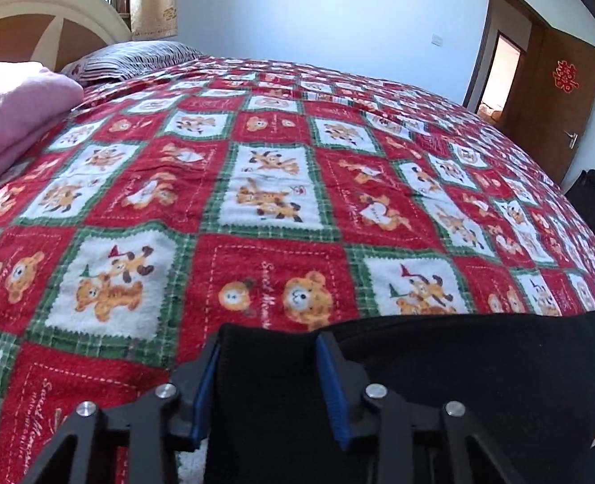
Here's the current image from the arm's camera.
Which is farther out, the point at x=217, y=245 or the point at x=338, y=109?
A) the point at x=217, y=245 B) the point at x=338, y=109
B
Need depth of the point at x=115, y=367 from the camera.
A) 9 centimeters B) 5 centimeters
A
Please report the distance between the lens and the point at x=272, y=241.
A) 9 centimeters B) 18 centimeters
B
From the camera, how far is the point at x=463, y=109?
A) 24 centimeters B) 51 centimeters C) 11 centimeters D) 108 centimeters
D
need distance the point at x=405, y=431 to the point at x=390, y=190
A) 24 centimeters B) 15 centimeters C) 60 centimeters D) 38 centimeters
A
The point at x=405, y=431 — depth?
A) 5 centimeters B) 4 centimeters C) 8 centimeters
A
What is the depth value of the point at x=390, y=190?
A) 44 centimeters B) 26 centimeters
B
